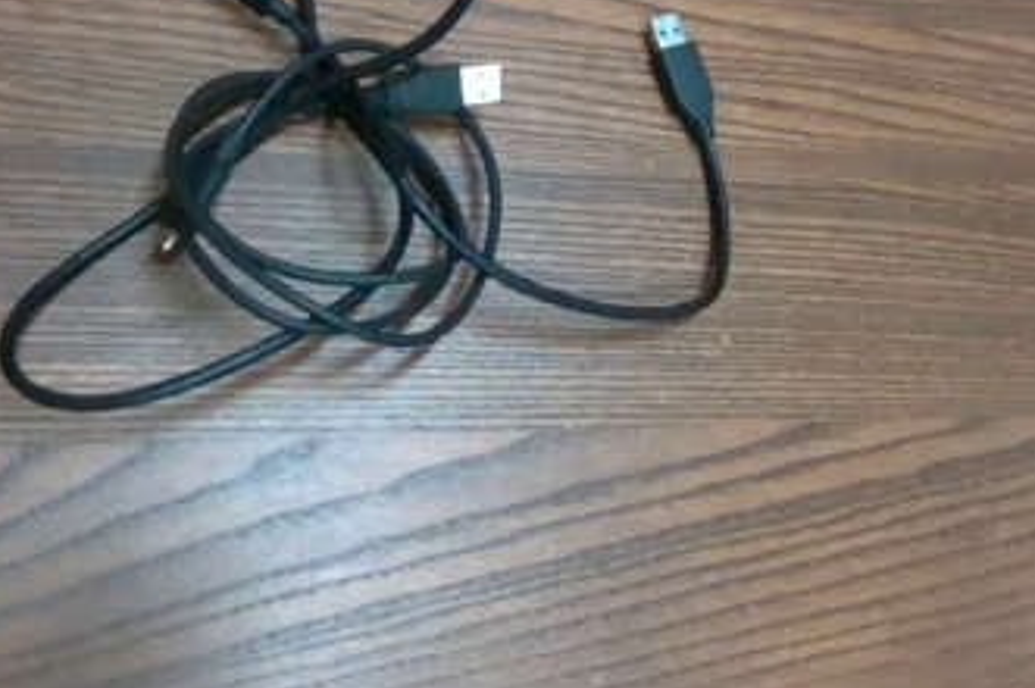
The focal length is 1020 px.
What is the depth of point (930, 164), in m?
0.41
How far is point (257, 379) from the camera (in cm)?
31.1
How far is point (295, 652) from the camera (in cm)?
30.1
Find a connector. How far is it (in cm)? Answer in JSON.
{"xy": [673, 54], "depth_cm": 37.0}
